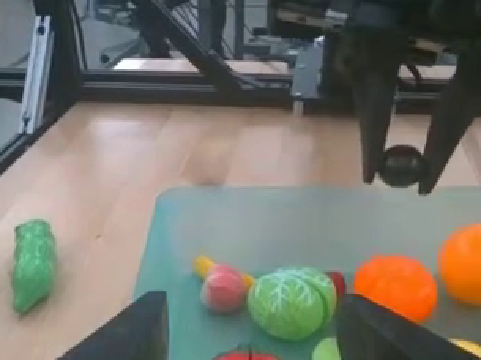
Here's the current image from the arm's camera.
[INFO] the dark ball seen at x=402, y=163 depth (from camera): 27.3 centimetres
[INFO] the dark ball seen at x=402, y=163 width, estimated: 2.3 centimetres
